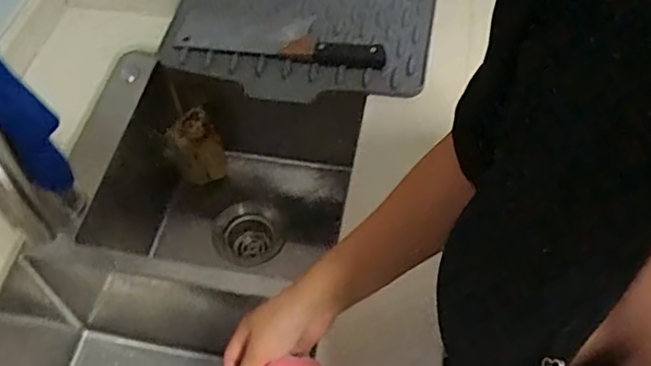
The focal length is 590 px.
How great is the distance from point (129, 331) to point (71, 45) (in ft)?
1.419

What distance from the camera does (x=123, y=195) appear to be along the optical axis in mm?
866

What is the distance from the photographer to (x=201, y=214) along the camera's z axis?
2.958ft

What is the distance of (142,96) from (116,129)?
56mm

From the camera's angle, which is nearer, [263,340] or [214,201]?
[263,340]

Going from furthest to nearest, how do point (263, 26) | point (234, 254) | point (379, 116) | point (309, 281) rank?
point (234, 254), point (263, 26), point (379, 116), point (309, 281)

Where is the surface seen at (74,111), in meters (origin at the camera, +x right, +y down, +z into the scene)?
(-0.415, -0.119, 0.970)

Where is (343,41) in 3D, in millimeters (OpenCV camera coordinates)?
(25, -194, 828)

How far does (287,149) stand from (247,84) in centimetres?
18.6

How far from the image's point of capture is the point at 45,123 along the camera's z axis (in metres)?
0.531

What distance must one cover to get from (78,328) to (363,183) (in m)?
0.442

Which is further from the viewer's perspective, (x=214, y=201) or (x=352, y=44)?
(x=214, y=201)

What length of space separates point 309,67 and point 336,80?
1.70 inches

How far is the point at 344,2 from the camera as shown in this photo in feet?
2.841

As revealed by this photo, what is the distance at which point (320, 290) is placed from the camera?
1.640ft

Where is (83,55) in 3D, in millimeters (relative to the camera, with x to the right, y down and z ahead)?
(-372, -196, 905)

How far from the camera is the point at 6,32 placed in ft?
2.607

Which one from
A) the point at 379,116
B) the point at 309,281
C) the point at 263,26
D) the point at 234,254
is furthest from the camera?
the point at 234,254

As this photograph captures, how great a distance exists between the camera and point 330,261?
0.501 metres

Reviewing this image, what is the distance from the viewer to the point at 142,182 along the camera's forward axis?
874mm

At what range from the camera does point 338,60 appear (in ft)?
2.622

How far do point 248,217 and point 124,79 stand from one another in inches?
10.88

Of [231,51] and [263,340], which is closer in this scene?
[263,340]
